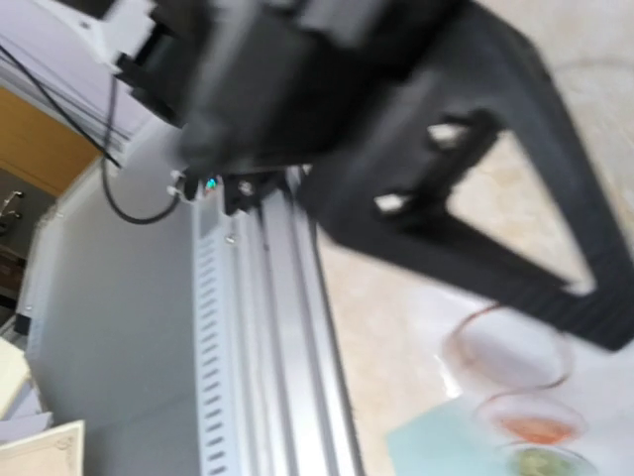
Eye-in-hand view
The distance separating the rail at x=267, y=346 and the strip at x=539, y=429 is roughly 7.8 inches.
The depth of the strip at x=539, y=429 is 8.6 inches.
Comparing the spot at x=248, y=290 with the envelope at x=446, y=451, the object at greater depth is the spot at x=248, y=290.
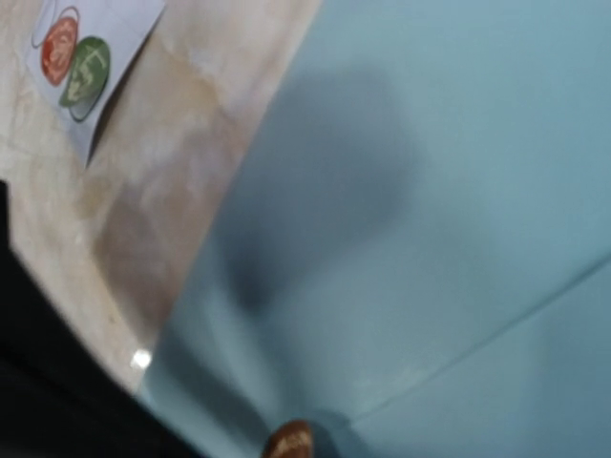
The distance separating the sticker at x=86, y=72 and the envelope at x=430, y=191 is roughly 5.7 inches.
The depth of the spot at x=526, y=319 is 2.9 inches.
Comparing the envelope at x=430, y=191 with the sticker at x=86, y=72, the object at greater depth is the sticker.
